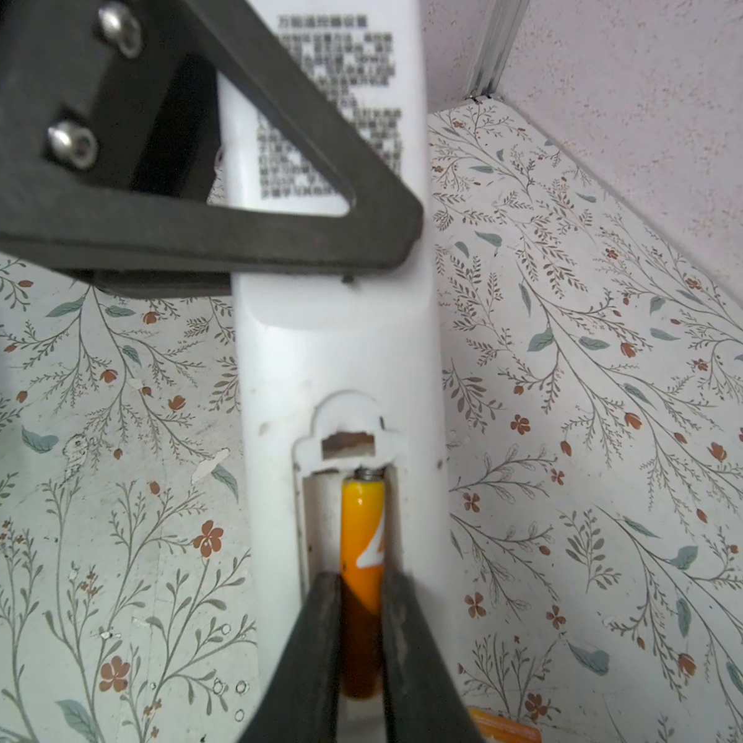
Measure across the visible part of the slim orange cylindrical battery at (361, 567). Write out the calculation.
Real span ≈ 4.6 cm
Edges: (358, 698), (364, 469)
Span in pixels = sqrt((364 - 358)^2 + (698 - 469)^2) = 229 px
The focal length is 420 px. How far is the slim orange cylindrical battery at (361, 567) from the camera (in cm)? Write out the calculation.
Depth = focal length * real span / span in pixels = 420 * 4.6 / 229 = 8.4 cm
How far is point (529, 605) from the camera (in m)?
0.276
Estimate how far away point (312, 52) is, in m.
0.093
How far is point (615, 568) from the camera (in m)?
0.296
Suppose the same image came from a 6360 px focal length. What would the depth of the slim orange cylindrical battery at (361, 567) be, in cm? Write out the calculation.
Depth = focal length * real span / span in pixels = 6360 * 4.6 / 229 = 127.8 cm
